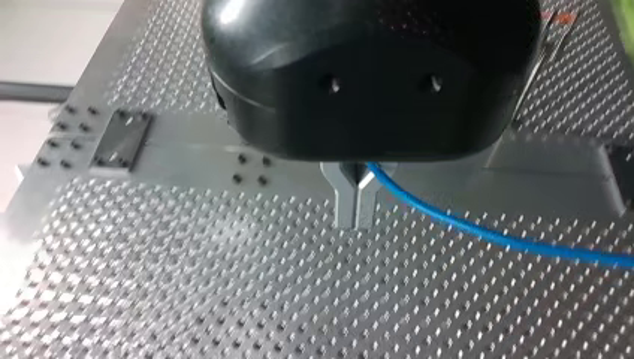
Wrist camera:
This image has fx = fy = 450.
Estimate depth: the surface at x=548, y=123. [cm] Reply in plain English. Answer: From where the picture was taken, the surface at x=548, y=123 is about 59.4 cm away.
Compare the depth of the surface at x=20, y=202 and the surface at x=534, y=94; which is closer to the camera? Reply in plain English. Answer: Out of the surface at x=20, y=202 and the surface at x=534, y=94, closest to the camera is the surface at x=20, y=202.
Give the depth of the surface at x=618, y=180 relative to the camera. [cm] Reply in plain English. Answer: The surface at x=618, y=180 appears at a camera distance of 53.7 cm.
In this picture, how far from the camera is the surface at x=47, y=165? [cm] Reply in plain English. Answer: From the lens, the surface at x=47, y=165 is about 55.7 cm away.
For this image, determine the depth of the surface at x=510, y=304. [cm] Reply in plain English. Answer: The distance from the camera to the surface at x=510, y=304 comes out to 45.7 cm.
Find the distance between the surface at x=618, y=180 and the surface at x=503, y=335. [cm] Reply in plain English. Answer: The surface at x=618, y=180 and the surface at x=503, y=335 sit about 25.1 cm from each other.
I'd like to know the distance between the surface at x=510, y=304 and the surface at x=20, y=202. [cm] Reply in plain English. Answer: Taking depth into account, the surface at x=510, y=304 and the surface at x=20, y=202 are 55.2 cm apart.
